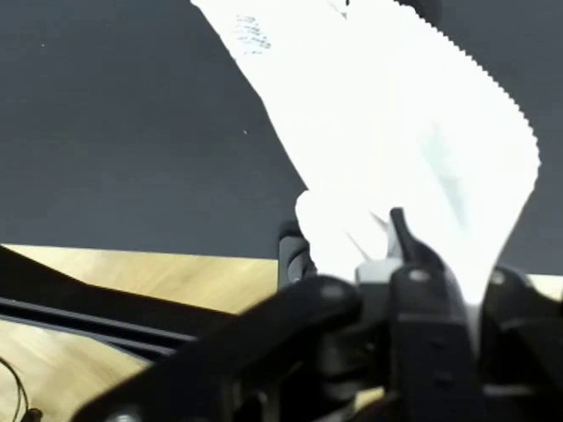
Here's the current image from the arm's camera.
**Estimate, in the real 3D scene, the distance from point (x=125, y=330) to point (x=267, y=386).
1: 11.2 inches
2: 3.8 inches
3: 5.4 inches
4: 7.8 inches**
1

**From where the camera stands, is point (x=285, y=332) or point (x=125, y=330) closer?
1: point (x=125, y=330)
2: point (x=285, y=332)**
2

**Which object has the greater depth, point (x=267, y=386) or point (x=241, y=146)?
1: point (x=241, y=146)
2: point (x=267, y=386)**
1

**Looking at this photo, what's the depth of point (x=445, y=386)?
1: 3.5 inches
2: 1.7 inches
3: 14.1 inches
4: 7.0 inches**
1

**Depth of point (x=123, y=320) from the viewer?
1: 14.6 inches
2: 7.3 inches**
1

**What is the depth value of point (x=549, y=332)?
1: 8.6 inches
2: 4.0 inches
3: 18.7 inches**
2

